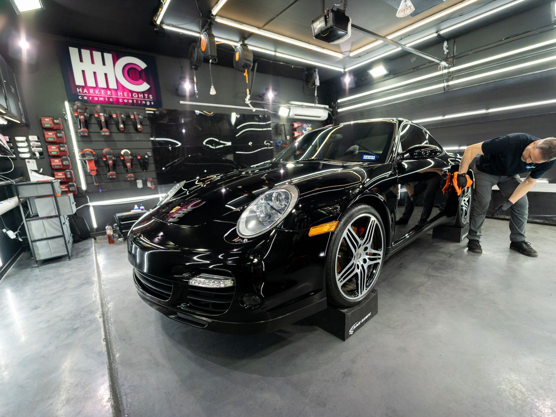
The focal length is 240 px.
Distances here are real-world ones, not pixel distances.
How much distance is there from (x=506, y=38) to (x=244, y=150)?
196 inches

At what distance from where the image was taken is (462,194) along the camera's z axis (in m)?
2.70

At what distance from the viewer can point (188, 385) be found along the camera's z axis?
43.5 inches

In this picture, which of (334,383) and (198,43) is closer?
(334,383)

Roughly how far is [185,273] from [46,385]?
0.86m

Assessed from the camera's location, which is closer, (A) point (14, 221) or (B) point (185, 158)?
(A) point (14, 221)

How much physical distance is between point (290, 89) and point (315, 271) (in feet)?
20.6

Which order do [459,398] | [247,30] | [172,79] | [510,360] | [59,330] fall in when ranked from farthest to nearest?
1. [172,79]
2. [247,30]
3. [59,330]
4. [510,360]
5. [459,398]

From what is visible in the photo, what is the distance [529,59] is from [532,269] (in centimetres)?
369

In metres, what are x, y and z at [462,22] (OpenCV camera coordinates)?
(3.03, -3.05, 3.85)

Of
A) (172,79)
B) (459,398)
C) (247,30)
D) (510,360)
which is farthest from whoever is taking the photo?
(172,79)

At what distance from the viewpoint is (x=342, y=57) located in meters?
4.92

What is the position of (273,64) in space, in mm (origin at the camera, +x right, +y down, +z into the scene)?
(-88, -3208, 5279)

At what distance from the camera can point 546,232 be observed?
10.3ft

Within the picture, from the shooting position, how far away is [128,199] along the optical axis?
13.9ft

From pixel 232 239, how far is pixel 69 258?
299cm

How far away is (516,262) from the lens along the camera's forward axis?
2.24m

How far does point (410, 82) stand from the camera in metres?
5.22

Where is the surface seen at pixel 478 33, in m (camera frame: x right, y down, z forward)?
(3.57, -3.10, 4.14)

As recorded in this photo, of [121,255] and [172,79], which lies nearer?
[121,255]

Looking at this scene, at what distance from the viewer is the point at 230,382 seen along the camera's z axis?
111 centimetres

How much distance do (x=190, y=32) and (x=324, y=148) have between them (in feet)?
10.2

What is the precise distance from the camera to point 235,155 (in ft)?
17.0
